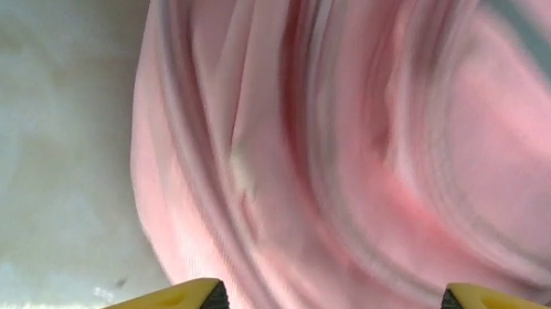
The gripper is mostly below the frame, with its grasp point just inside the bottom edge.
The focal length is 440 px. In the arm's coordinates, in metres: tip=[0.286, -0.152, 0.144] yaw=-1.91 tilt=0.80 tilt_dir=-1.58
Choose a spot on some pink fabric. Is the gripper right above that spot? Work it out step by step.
Pink fabric: at (353, 145)
Where the gripper would land: (201, 222)
Error right in the picture ≈ 0.037 m
Error up in the picture ≈ 0.025 m
Picture right, in the arm's axes = (cos(yaw), sin(yaw)) = (cos(-1.91), sin(-1.91)) = (-0.333, -0.943)
Picture up, in the arm's axes = (-sin(yaw), cos(yaw)) = (0.943, -0.333)
Move = error right × picture right + error up × picture up = 0.037 × (-0.333, -0.943) + 0.025 × (0.943, -0.333) = (0.011, -0.043) m
Goal = tip + move = (0.286, -0.152) + (0.011, -0.043) = (0.297, -0.195) m
Distance to move = √(0.011² + (-0.043)²) = 0.044 m
Lined up (within 0.02 m)? 0.044 ≥ 0.02, so no
